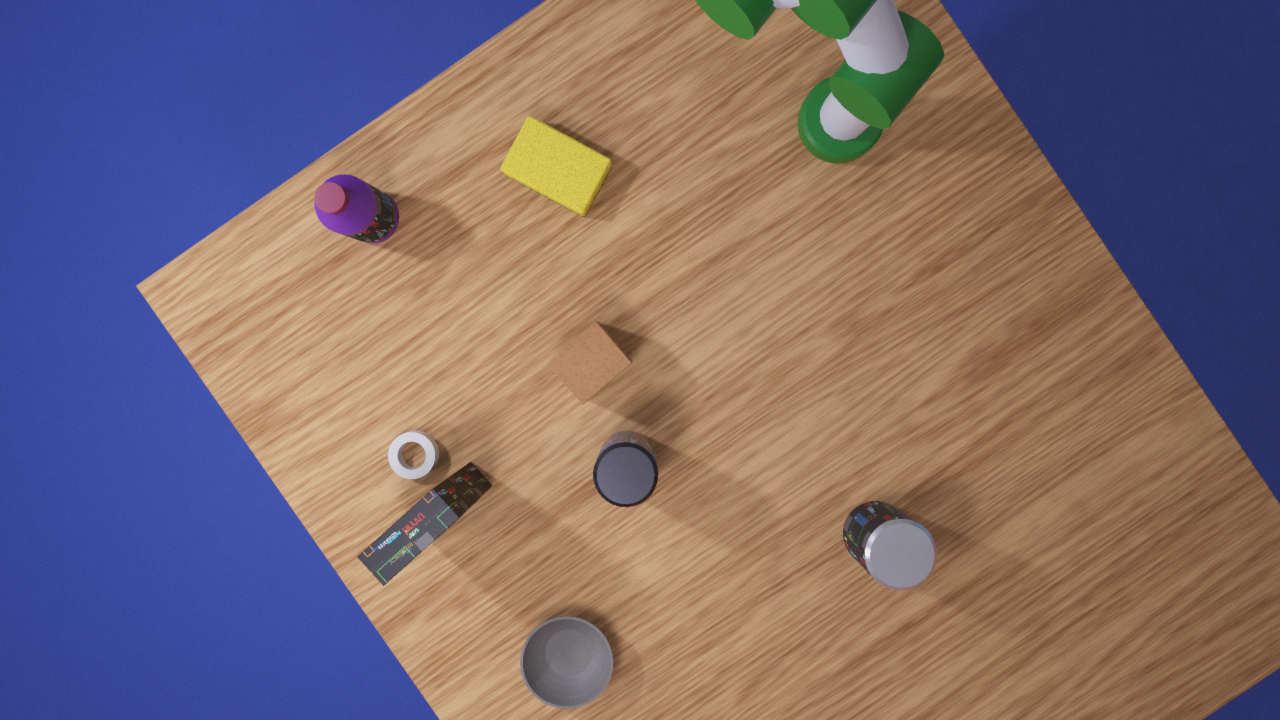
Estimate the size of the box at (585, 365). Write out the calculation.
Actual size: about 6.9 cm
Opposite edges: (565, 383), (614, 341)
Size in pixels = sqrt((614 - 565)^2 + (383 - 341)^2) = 65 px
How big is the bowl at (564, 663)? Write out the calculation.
Actual size: about 10.2 cm
Opposite edges: (525, 683), (607, 642)
Size in pixels = sqrt((607 - 525)^2 + (683 - 642)^2) = 92 px
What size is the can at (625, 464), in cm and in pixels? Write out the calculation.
Actual size: about 7.8 cm
Opposite edges: (625, 431), (625, 506)
Size in pixels = 506 - 431 = 75 px
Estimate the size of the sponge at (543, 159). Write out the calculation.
Actual size: about 10.7 cm
Opposite edges: (513, 143), (599, 189)
Size in pixels = sqrt((599 - 513)^2 + (189 - 143)^2) = 98 px
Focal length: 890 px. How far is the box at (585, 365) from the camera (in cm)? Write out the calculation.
Depth = focal length * actual size / size in pixels = 890 * 6.9 / 65 = 94.5 cm
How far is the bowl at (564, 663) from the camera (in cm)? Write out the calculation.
Depth = focal length * actual size / size in pixels = 890 * 10.2 / 92 = 98.7 cm
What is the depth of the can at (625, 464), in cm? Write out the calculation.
Depth = focal length * actual size / size in pixels = 890 * 7.8 / 75 = 92.6 cm
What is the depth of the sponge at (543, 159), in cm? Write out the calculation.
Depth = focal length * actual size / size in pixels = 890 * 10.7 / 98 = 97.2 cm
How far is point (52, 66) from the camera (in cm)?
178.2
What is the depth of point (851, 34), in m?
0.734
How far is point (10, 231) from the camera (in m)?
1.790
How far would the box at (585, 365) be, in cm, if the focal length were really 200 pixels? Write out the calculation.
Depth = focal length * actual size / size in pixels = 200 * 6.9 / 65 = 21.2 cm
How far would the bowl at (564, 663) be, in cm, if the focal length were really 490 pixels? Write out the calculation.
Depth = focal length * actual size / size in pixels = 490 * 10.2 / 92 = 54.3 cm
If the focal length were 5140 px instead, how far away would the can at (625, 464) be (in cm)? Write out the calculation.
Depth = focal length * actual size / size in pixels = 5140 * 7.8 / 75 = 534.6 cm
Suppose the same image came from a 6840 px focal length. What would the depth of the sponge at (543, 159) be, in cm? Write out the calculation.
Depth = focal length * actual size / size in pixels = 6840 * 10.7 / 98 = 746.8 cm
